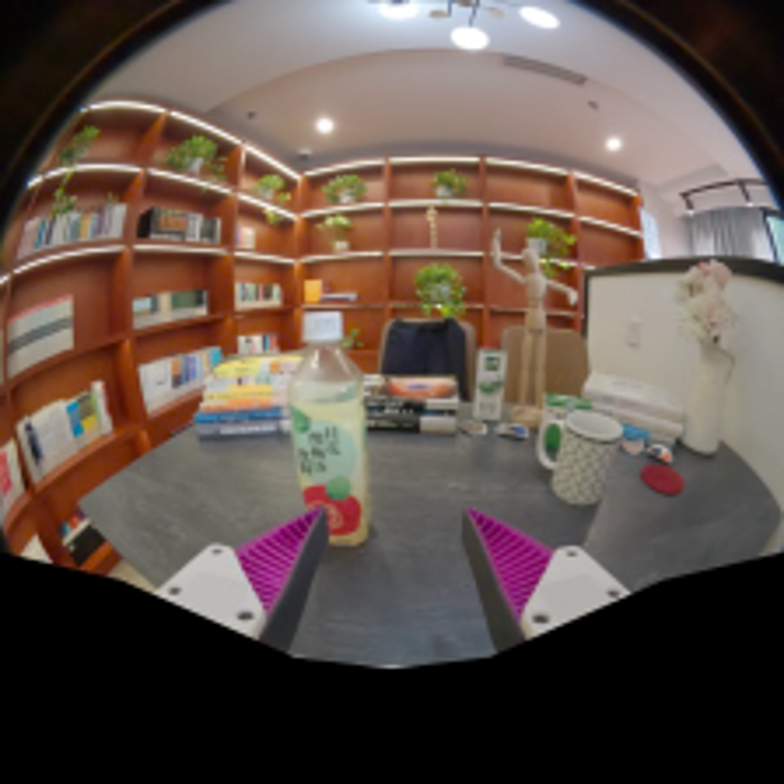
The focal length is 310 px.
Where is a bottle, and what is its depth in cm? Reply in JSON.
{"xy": [327, 449], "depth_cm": 24.9}
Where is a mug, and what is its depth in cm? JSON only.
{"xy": [582, 453], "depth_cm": 31.7}
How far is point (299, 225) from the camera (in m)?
2.315
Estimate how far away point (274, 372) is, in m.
0.583
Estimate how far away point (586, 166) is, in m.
1.637
